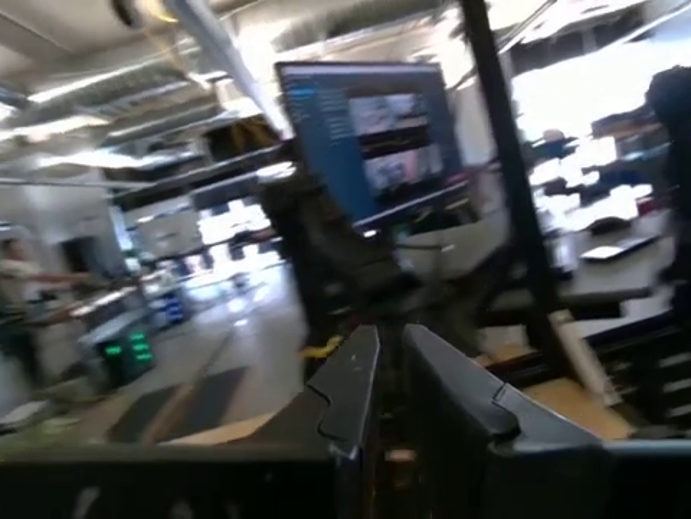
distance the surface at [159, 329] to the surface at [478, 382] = 6.08 metres
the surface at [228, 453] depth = 0.03 metres
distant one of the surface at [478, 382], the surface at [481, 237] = The surface at [481, 237]
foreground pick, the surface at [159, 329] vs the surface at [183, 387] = The surface at [183, 387]
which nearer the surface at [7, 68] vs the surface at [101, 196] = The surface at [7, 68]
